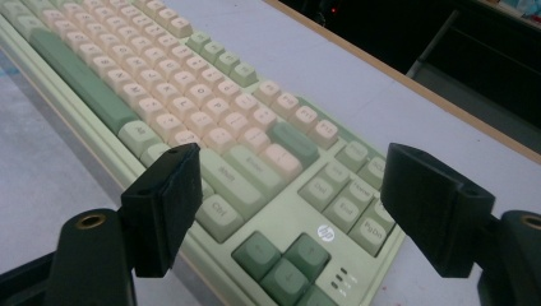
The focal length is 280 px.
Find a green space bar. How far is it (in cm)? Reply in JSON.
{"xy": [96, 93], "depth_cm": 17.8}
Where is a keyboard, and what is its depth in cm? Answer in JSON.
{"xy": [294, 239], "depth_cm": 15.1}
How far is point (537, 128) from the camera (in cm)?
134.2
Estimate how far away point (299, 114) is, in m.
0.208
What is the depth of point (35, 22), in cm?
21.1
